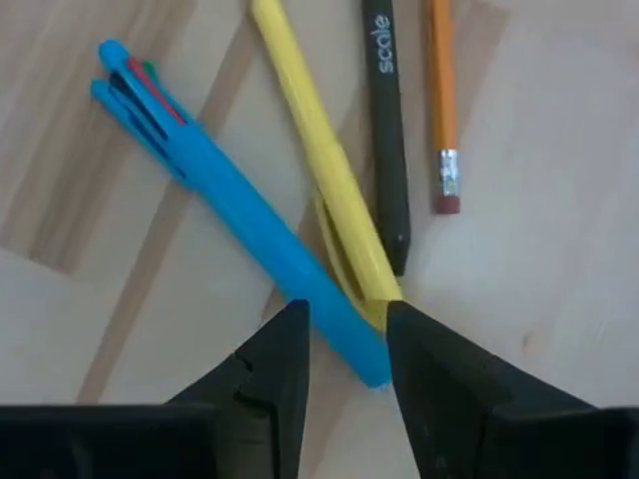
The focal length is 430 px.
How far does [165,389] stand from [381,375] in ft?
0.222

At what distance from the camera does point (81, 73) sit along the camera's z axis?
0.451 feet

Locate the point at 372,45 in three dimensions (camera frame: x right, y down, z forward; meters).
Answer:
(0.016, -0.061, 0.137)

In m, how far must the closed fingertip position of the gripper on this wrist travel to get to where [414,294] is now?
0.039

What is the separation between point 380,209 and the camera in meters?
0.139

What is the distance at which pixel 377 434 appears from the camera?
0.454 ft

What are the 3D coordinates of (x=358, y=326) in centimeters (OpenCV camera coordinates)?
(1.2, 2.6, 13.0)

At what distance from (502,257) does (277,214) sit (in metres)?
0.075

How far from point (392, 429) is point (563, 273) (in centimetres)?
7.6

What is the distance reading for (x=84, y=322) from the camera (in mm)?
134

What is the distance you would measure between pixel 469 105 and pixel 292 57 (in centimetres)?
6.0

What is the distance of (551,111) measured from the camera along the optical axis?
0.146m

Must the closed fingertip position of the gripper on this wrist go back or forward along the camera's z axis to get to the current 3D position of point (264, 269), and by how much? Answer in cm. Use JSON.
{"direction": "forward", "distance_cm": 2.9}

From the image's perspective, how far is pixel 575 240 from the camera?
145 millimetres

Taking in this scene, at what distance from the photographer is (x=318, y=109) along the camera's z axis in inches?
5.30

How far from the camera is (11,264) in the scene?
0.438 ft

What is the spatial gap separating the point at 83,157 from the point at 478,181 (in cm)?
12.8

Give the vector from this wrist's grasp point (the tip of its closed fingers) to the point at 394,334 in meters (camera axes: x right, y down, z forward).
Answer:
(0.009, 0.001, -0.013)

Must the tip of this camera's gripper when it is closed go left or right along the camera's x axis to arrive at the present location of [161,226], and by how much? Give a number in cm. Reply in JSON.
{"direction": "left", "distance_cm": 5.8}

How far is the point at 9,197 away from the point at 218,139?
0.069 m

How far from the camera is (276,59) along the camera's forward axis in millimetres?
136

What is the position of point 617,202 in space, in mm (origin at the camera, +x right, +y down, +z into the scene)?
(99, -12, 147)
